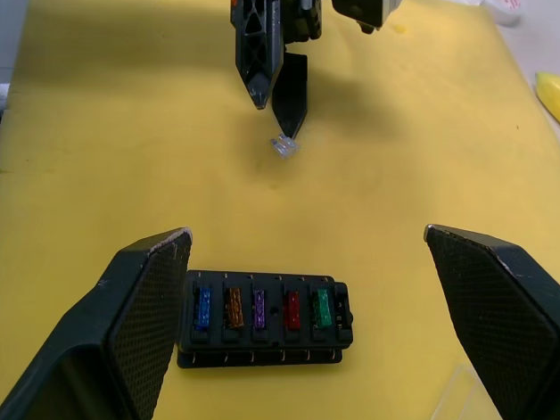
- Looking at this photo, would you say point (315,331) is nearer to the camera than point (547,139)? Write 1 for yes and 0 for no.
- 1
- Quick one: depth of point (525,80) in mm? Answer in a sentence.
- That's 423 millimetres.
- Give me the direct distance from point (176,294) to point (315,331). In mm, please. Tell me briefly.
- roughly 114 millimetres
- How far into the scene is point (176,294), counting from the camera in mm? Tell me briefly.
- 89 millimetres or so.
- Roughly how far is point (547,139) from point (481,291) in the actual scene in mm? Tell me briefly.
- About 406 millimetres, straight-line.
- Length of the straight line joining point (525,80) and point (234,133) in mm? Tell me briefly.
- Around 387 millimetres, point to point.
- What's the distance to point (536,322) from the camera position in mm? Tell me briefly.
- Roughly 61 millimetres from the viewpoint.
